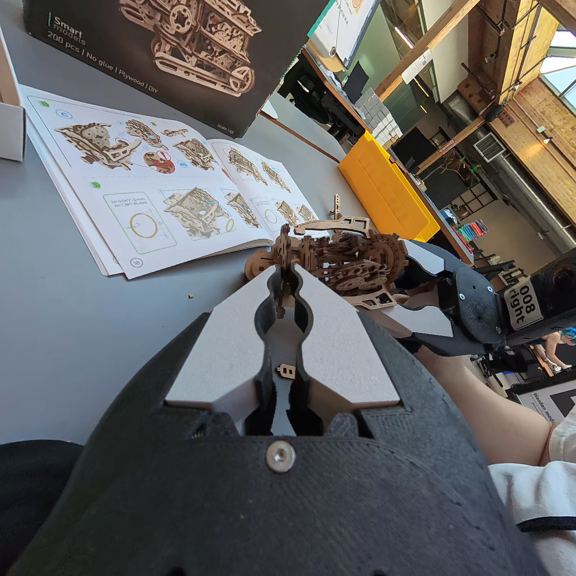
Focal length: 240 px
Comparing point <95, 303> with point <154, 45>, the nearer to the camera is point <95, 303>.
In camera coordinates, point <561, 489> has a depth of 20.2 centimeters.
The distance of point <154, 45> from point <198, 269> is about 20.2 centimeters.
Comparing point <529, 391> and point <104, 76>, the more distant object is point <529, 391>.
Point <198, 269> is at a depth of 17.8 centimeters.
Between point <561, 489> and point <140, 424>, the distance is 33.0 centimeters.
